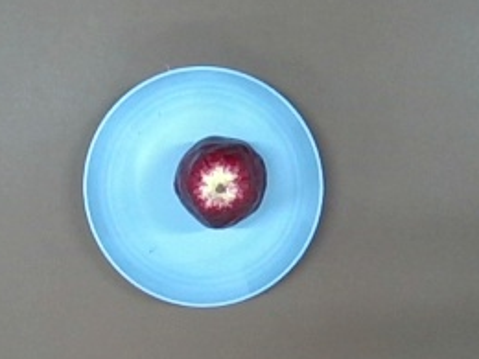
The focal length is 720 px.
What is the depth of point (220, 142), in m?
0.556
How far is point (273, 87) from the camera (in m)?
0.599
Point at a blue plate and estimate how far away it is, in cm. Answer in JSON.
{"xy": [186, 262], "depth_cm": 62.0}
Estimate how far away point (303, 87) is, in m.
0.599
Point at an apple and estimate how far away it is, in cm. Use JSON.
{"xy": [223, 170], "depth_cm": 53.0}
